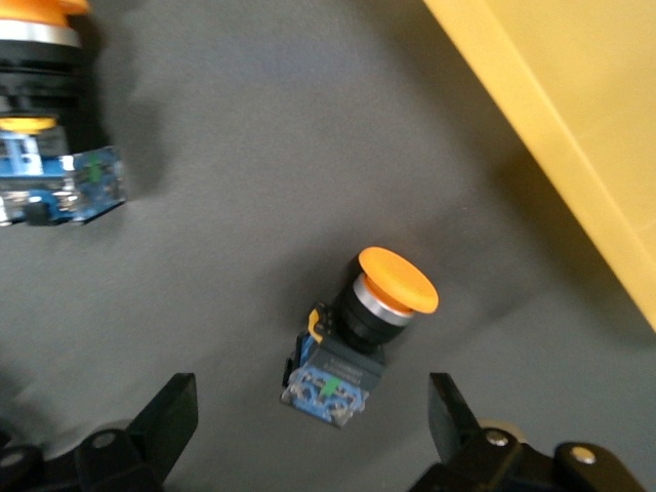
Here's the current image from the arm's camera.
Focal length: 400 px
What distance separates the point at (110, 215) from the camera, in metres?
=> Roughly 0.171 m from the viewpoint.
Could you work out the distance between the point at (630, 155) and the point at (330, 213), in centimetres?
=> Around 13.4 cm.
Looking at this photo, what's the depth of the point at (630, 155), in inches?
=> The camera is 6.8 in from the point at (630, 155).
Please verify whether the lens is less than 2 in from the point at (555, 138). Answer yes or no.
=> No
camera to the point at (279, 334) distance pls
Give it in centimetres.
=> The point at (279, 334) sits about 19.6 cm away.
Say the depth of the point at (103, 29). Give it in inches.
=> The point at (103, 29) sits about 5.8 in away.
